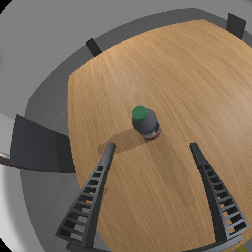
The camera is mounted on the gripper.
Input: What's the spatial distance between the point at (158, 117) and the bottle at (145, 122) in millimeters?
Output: About 121 mm
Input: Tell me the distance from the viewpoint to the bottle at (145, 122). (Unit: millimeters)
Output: About 228 mm
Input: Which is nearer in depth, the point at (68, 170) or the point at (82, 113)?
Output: The point at (82, 113)
